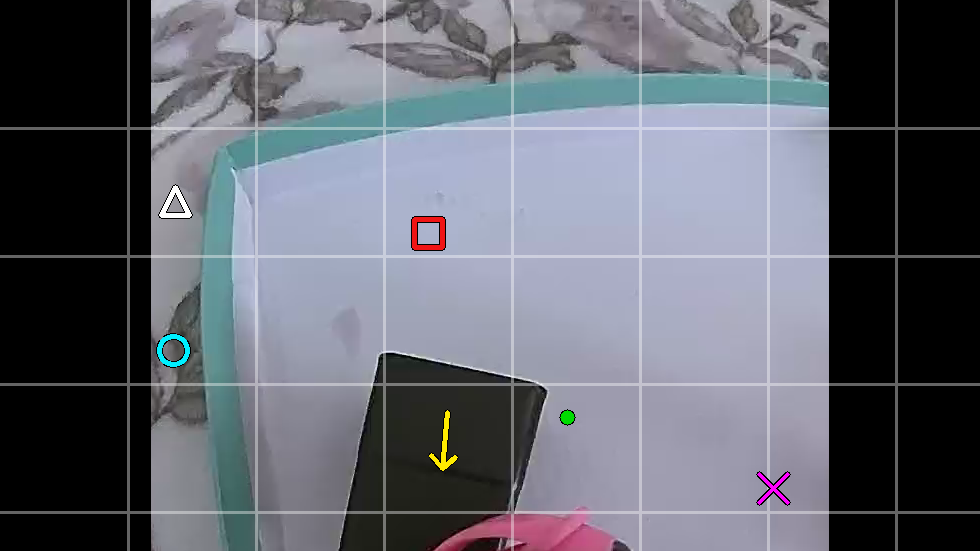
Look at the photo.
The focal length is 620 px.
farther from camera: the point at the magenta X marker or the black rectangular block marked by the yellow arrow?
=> the point at the magenta X marker
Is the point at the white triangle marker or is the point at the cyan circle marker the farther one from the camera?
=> the point at the white triangle marker
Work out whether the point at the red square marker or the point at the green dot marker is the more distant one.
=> the point at the red square marker
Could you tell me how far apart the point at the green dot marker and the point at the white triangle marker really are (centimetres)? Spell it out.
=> sixteen centimetres
